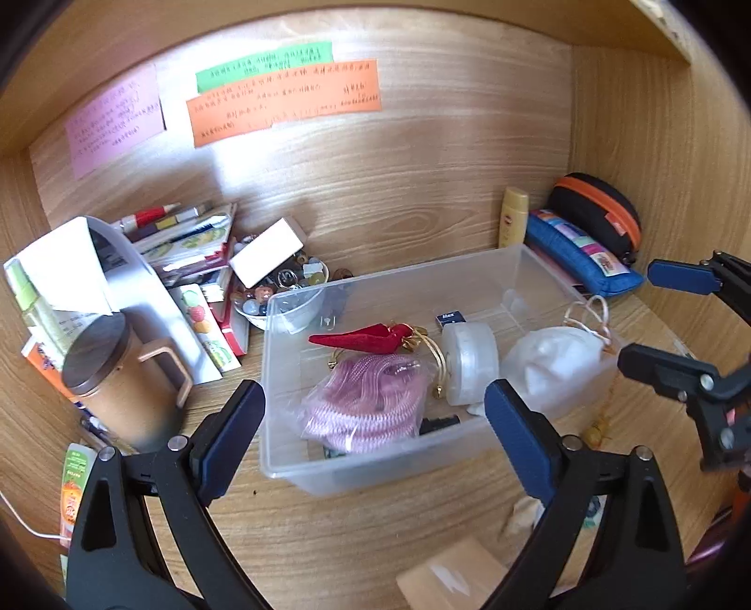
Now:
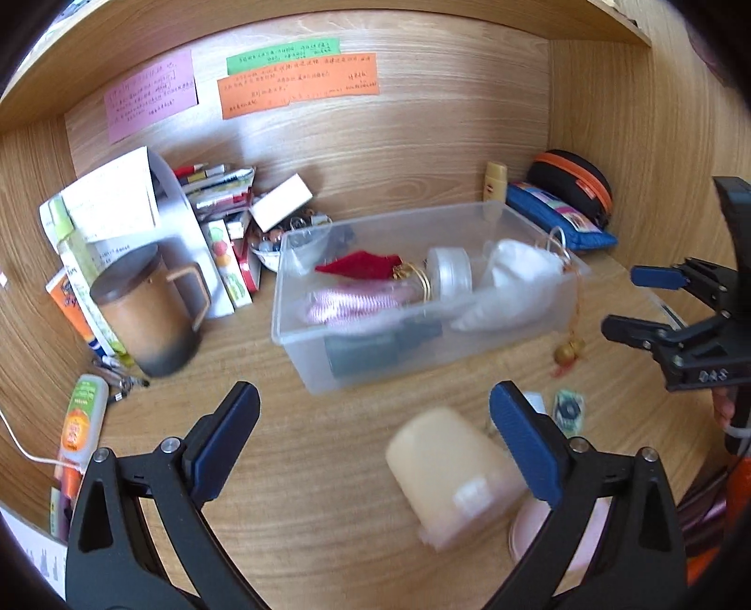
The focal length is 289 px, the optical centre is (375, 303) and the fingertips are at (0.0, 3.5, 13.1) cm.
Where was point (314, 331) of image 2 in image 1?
[312, 466]
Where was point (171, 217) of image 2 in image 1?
[134, 284]
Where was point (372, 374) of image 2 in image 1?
[380, 479]
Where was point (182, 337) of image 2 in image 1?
[167, 416]
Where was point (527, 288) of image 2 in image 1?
[564, 388]
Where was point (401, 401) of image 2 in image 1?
[412, 505]
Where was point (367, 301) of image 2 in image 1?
[374, 419]
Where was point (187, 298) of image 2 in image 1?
[167, 371]
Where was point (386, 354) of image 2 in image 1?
[396, 461]
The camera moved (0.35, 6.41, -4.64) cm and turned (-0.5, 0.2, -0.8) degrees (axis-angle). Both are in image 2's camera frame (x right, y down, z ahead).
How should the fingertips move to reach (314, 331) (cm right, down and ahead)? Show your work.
Match in image 1: (312, 466)
Lens distortion: too large to triangulate
Depth: about 17.4 cm
Right of the camera = (x - centre x) * depth / focal length = (314 - 375) * 17.4 / 289 = -3.7 cm
Down from the camera = (y - centre y) * depth / focal length = (331 - 303) * 17.4 / 289 = 1.7 cm
From the fingertips = (right, down, depth) - fingertips = (-3.7, 1.7, 17.4) - (0.0, 3.5, 13.1) = (-3.7, -1.8, 4.3) cm
Between the fingers? no
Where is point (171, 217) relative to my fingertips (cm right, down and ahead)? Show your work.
Match in image 1: (134, 284)
Lens distortion: too large to triangulate
Depth: about 21.9 cm
Right of the camera: about -19.8 cm
Down from the camera: about -8.4 cm
From the fingertips = (right, down, depth) - fingertips = (-19.8, -8.4, 21.9) - (0.0, 3.5, 13.1) = (-19.8, -11.9, 8.8) cm
Between the fingers? no
